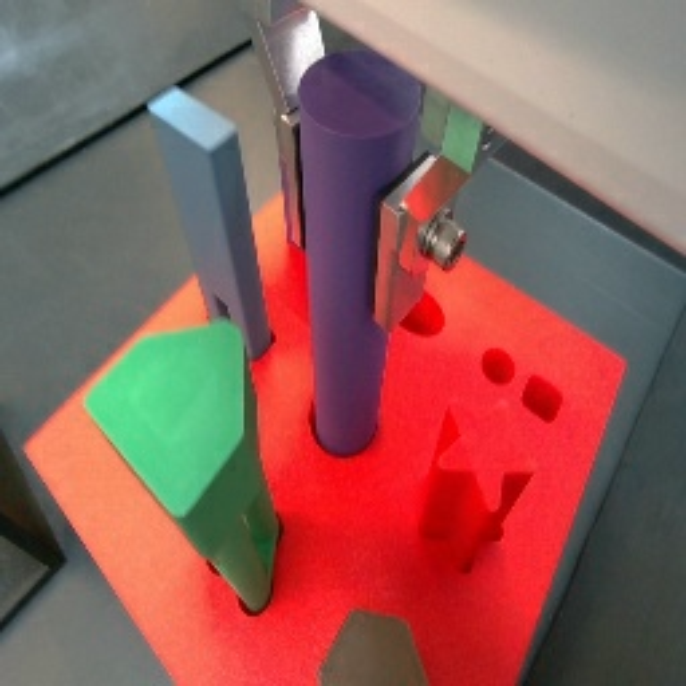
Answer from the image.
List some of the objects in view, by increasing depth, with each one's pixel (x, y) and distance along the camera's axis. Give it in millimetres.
green block: [462, 132]; 101 mm
green block: [180, 408]; 103 mm
red star block: [478, 470]; 147 mm
blue rectangular block: [199, 146]; 157 mm
red board with holes: [531, 387]; 231 mm

